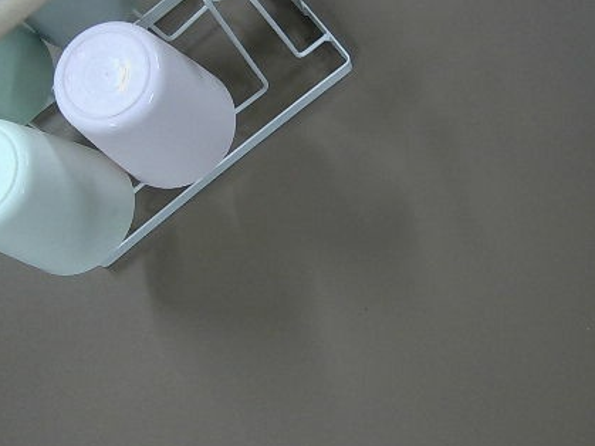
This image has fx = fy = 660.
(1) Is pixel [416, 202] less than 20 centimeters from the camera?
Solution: No.
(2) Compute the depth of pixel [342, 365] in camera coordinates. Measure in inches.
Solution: Around 16.9 inches.
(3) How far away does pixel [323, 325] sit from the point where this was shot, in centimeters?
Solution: Around 43.5 centimeters.
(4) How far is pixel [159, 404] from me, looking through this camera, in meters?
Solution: Around 0.447 meters.
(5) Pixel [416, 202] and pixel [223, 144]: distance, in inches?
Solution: Around 5.5 inches.
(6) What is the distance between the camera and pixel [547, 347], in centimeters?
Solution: Around 40.7 centimeters.
